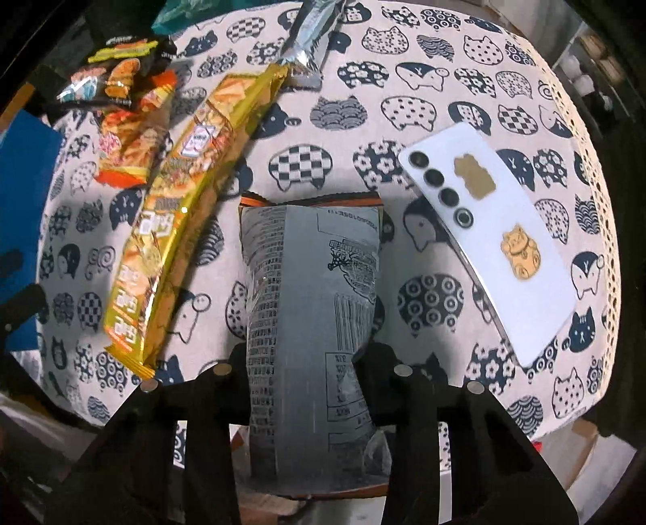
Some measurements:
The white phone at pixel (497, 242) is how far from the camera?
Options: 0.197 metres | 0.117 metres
0.117 metres

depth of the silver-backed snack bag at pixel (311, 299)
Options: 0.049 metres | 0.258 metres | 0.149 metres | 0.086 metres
0.086 metres

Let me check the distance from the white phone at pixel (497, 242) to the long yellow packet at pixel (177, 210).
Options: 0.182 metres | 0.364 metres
0.182 metres

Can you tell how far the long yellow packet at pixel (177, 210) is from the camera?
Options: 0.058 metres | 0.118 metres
0.118 metres

